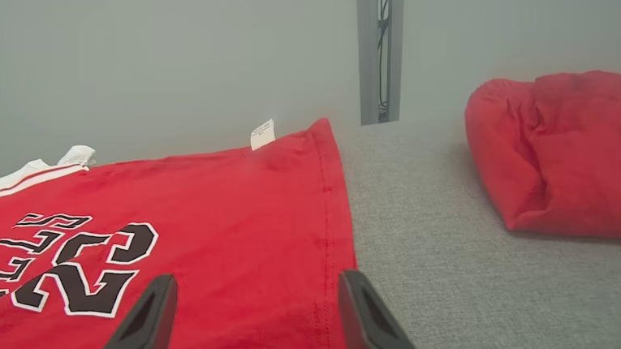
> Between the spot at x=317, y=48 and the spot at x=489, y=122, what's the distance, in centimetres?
approx. 44.2 centimetres
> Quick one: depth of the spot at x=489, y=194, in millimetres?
approx. 297 millimetres
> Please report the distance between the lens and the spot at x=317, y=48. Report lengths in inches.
approx. 28.2 inches
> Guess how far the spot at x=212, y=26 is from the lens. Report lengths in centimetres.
approx. 69.3 centimetres
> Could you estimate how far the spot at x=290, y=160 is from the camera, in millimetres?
approx. 373 millimetres
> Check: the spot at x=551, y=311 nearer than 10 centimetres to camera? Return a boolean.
false
